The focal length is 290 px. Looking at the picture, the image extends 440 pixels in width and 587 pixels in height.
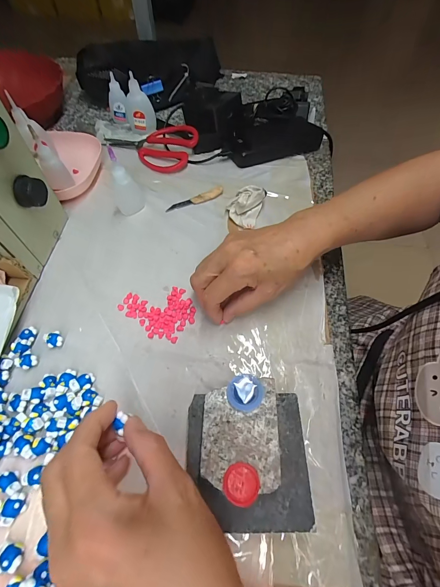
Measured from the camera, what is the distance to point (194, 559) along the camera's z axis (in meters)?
0.141

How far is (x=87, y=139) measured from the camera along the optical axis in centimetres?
45.3

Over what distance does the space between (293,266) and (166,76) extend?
1.951 feet

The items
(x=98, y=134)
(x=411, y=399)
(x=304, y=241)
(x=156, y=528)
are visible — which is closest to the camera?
(x=156, y=528)

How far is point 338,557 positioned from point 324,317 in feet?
0.670

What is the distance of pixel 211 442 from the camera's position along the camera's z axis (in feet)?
0.754

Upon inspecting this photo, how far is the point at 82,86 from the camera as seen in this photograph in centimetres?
55.8

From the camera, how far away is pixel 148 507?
0.152 metres

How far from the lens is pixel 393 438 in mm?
225

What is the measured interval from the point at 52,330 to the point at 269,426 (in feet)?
0.790

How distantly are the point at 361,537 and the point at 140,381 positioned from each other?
0.226m

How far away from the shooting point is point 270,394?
249 millimetres

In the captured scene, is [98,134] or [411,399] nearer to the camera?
[411,399]

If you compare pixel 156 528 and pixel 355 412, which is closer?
pixel 156 528

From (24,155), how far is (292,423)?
14.88 inches

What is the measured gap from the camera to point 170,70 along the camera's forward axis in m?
0.622

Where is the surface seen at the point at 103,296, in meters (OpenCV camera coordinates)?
(-0.134, 0.004, 0.338)

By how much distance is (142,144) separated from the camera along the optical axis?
484 millimetres

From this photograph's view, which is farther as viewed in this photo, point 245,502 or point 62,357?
point 62,357

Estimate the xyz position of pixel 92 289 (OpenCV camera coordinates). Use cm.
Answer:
(-14.8, -0.4, 34.3)

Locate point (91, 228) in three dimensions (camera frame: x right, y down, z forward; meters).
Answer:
(-0.173, -0.087, 0.394)

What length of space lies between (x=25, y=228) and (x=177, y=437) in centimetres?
26.9

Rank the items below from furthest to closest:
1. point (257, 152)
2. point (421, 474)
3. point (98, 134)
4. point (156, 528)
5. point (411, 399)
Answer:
point (98, 134)
point (257, 152)
point (411, 399)
point (421, 474)
point (156, 528)
